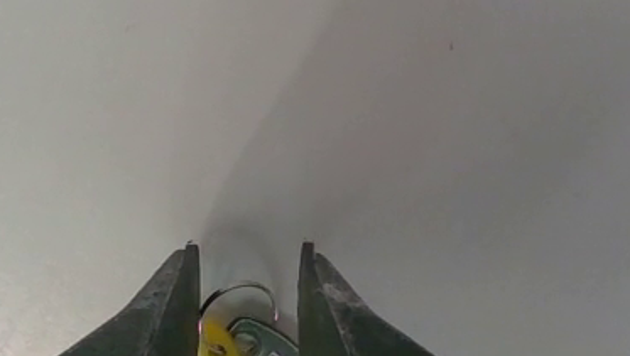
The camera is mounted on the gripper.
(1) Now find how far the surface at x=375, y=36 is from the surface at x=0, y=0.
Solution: 8.1 cm.
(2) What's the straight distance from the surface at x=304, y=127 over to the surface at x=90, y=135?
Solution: 4.7 cm.
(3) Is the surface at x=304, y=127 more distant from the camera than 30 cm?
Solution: No.
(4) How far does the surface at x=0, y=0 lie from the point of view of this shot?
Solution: 15.3 cm.
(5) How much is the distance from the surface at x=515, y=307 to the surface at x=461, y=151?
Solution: 3.6 cm.
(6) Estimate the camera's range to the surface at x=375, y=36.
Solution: 15.7 cm.
